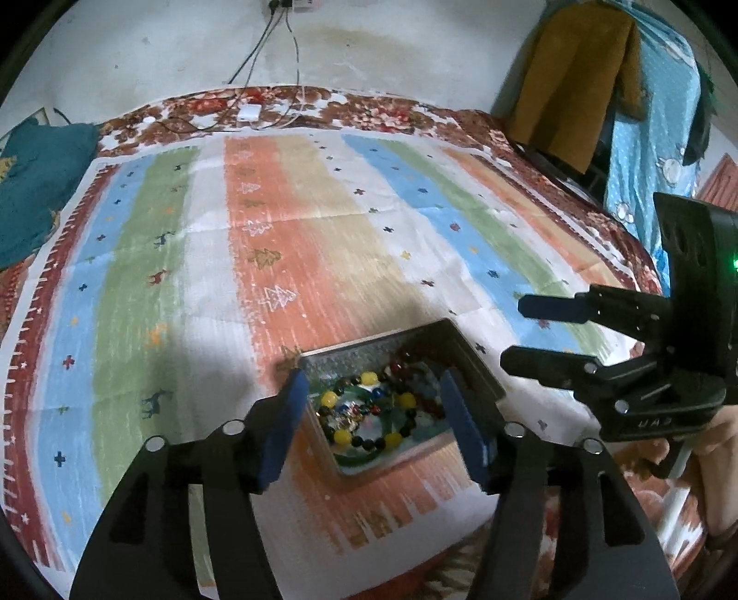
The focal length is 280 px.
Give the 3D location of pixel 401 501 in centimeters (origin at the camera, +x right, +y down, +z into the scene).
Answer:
(2.2, 15.6, 18.7)

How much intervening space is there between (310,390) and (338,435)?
46 mm

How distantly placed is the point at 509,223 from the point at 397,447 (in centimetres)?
55.6

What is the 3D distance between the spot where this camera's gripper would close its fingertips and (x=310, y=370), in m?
0.093

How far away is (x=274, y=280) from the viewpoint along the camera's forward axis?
1.032 ft

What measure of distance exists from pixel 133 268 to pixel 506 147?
4.481 feet

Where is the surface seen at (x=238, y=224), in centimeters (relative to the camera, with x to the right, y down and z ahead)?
(-19.6, -11.6, 36.5)

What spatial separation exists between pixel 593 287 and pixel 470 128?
1.165 meters

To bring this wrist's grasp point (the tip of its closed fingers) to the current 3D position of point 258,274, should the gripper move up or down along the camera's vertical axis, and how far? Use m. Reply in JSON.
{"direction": "up", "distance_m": 0.070}

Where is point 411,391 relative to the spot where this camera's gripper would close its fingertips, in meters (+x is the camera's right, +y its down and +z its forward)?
(0.035, 0.044, 0.120)

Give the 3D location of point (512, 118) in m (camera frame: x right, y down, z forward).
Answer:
(0.650, -0.874, 1.003)

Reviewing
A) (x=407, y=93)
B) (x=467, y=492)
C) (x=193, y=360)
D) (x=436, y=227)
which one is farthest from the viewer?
(x=407, y=93)

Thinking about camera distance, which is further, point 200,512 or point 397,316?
point 397,316

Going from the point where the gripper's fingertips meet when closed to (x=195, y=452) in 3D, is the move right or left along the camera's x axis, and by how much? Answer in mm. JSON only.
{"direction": "left", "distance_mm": 52}

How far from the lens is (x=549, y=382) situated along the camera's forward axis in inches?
4.65

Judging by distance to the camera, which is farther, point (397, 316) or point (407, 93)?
point (407, 93)

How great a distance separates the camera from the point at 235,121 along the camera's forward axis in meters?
0.643

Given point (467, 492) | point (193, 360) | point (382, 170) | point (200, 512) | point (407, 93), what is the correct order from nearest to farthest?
point (200, 512), point (467, 492), point (193, 360), point (382, 170), point (407, 93)

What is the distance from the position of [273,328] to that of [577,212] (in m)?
1.074

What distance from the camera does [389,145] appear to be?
0.733 m

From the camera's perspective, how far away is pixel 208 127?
1.964ft

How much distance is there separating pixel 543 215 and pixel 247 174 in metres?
0.785

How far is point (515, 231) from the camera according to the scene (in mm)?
560

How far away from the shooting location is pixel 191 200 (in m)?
0.381

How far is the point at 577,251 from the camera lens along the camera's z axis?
60.4cm

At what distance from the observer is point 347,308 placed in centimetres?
31.5

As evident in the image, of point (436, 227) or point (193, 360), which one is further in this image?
point (436, 227)
